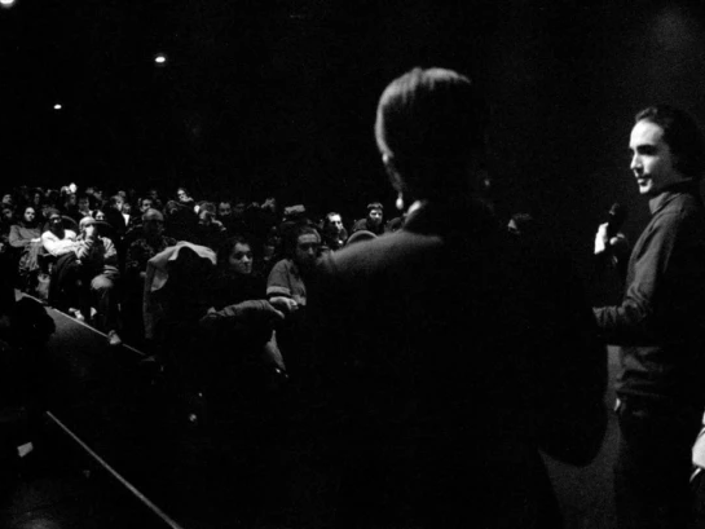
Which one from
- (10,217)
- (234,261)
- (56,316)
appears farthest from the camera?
(10,217)

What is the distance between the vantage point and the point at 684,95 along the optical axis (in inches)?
289

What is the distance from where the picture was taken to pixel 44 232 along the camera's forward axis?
1070cm

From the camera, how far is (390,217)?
8.39 metres

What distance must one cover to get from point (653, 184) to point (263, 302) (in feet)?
8.25

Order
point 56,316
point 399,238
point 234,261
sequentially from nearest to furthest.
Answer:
point 399,238 → point 234,261 → point 56,316

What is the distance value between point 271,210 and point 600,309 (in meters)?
7.94

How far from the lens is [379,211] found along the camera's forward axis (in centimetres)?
776

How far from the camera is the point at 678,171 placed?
2.03 m

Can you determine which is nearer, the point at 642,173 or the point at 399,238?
the point at 399,238

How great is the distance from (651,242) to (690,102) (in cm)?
604

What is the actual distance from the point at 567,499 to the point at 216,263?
2195 mm

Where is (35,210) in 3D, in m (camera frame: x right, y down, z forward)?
(-6.44, -1.11, 15.40)

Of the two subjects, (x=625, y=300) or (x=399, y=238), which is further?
(x=625, y=300)

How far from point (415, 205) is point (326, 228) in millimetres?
6821

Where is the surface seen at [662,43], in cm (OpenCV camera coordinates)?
(269, -194, 719)

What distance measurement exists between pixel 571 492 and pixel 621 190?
3.86 meters

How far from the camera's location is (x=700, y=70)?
7.33 metres

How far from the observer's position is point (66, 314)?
9.76 m

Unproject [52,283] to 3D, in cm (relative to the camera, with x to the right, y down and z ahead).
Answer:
(-398, 26, 1006)

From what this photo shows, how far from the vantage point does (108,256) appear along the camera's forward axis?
25.6 ft

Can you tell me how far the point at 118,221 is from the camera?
9.85 metres
